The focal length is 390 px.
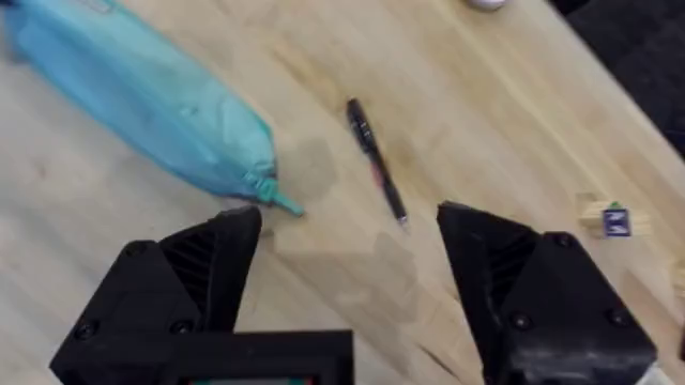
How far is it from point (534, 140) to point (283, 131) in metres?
0.290

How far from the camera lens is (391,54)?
41.4cm

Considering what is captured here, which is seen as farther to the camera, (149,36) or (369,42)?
(369,42)

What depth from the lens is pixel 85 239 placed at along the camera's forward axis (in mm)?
314

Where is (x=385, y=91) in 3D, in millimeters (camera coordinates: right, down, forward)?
(40, -100, 406)

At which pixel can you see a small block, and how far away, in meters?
(610,217), 0.420 meters

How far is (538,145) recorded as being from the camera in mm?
454

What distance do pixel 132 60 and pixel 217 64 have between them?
116mm

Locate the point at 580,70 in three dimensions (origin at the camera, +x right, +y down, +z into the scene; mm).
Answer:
(291, -147, 488)

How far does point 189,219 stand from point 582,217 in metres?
0.425

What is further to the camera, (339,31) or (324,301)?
(339,31)

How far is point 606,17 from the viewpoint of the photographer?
1711 mm

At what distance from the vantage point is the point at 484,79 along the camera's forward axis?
444 millimetres

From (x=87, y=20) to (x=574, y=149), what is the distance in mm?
493

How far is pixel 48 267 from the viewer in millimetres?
305

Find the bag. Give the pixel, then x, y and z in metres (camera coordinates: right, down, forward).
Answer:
[140,91], at (-0.135, -0.063, 0.256)

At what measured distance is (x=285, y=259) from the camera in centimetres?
35.7

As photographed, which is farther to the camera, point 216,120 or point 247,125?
point 247,125

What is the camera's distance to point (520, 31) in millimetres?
468
